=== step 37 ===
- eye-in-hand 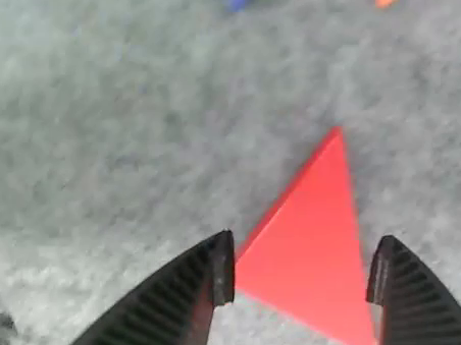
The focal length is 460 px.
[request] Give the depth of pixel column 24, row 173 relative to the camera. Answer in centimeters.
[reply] 16 centimetres
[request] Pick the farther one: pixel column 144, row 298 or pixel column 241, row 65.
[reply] pixel column 241, row 65
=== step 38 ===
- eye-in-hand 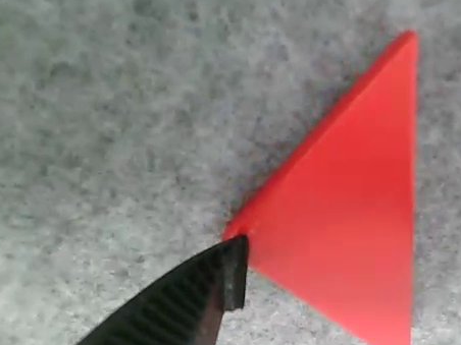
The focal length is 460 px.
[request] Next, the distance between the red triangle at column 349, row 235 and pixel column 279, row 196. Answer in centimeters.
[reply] 2 centimetres
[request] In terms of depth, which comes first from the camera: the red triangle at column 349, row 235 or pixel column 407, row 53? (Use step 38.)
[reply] pixel column 407, row 53
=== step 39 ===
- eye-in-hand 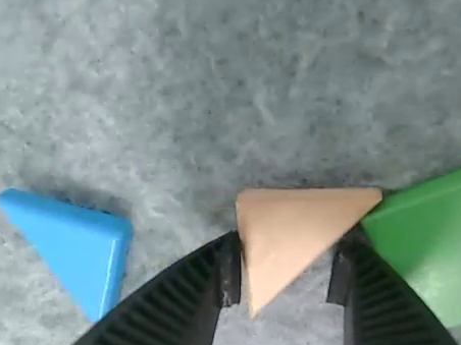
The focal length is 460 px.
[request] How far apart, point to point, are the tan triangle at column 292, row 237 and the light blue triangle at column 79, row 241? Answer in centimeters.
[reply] 6 centimetres
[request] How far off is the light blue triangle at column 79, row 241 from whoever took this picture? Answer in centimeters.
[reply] 13 centimetres
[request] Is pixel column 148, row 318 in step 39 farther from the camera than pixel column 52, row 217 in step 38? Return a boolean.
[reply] false
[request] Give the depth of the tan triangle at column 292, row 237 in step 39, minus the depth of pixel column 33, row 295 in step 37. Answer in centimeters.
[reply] -7 centimetres
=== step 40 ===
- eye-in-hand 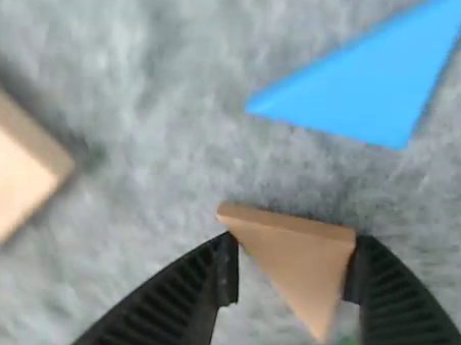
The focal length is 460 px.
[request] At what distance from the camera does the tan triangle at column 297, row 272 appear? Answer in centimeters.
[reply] 11 centimetres
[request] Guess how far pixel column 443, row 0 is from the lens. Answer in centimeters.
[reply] 8 centimetres
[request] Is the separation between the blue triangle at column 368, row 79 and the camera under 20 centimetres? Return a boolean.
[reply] true
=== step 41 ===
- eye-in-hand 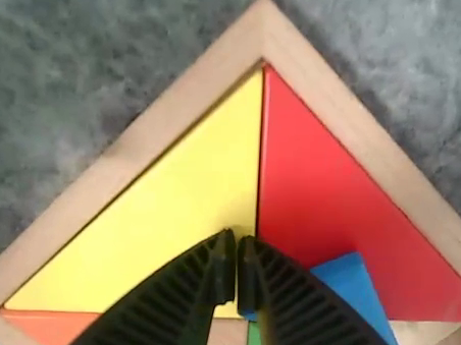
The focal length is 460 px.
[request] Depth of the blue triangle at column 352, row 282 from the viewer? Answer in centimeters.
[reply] 12 centimetres
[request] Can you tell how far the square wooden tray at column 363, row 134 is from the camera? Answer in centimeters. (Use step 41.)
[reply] 11 centimetres
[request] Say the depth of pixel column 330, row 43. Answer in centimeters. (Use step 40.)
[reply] 10 centimetres
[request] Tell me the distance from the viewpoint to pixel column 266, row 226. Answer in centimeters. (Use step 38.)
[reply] 11 centimetres
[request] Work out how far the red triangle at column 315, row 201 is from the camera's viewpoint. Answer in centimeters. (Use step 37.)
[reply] 15 centimetres
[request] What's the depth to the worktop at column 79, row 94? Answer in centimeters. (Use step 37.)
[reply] 14 centimetres
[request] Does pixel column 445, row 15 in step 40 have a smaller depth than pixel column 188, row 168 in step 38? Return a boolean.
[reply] true
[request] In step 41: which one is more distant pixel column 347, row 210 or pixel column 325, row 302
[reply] pixel column 347, row 210
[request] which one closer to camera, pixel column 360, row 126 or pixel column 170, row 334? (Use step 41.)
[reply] pixel column 170, row 334
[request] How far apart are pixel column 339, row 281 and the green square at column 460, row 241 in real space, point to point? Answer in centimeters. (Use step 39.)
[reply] 3 centimetres
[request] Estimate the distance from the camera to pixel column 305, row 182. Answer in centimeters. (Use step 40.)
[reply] 11 centimetres
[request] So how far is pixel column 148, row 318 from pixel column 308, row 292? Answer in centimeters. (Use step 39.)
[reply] 5 centimetres
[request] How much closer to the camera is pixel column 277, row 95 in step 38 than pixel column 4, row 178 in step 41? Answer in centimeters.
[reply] 3 centimetres
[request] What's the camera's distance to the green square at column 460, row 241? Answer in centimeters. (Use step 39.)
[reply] 10 centimetres
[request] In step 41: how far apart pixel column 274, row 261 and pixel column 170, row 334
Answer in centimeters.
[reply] 3 centimetres
